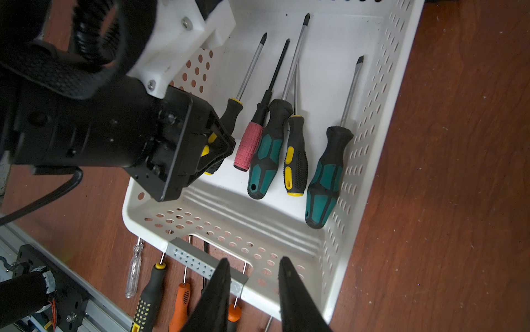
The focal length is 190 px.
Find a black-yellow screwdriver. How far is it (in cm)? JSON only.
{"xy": [295, 164], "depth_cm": 19.8}
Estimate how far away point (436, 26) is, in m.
0.190
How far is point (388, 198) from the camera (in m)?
0.193
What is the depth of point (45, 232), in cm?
35.9
